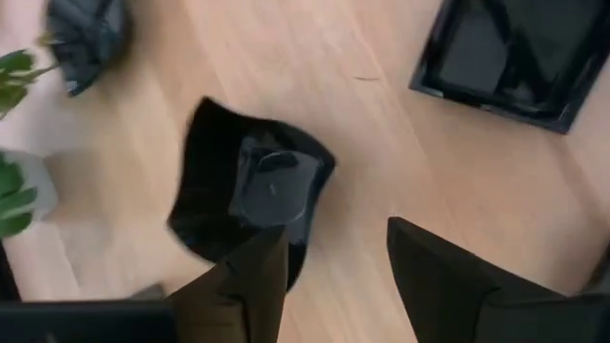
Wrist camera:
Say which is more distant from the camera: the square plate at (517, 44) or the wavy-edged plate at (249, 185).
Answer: the wavy-edged plate
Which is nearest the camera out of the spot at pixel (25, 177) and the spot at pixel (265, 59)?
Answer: the spot at pixel (265, 59)
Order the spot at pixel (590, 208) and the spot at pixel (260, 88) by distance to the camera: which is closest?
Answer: the spot at pixel (590, 208)
